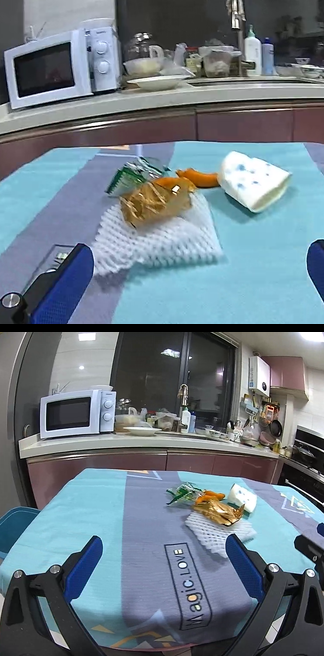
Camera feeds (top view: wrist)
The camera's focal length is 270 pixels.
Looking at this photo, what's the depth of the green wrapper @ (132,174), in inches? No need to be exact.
~14 in

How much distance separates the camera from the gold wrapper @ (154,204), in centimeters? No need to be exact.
~27 cm

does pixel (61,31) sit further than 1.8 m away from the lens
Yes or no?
No

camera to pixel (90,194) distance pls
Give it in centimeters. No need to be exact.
~39 cm

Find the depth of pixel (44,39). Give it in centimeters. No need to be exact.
~85 cm

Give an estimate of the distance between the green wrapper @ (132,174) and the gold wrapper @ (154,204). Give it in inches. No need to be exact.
~4 in

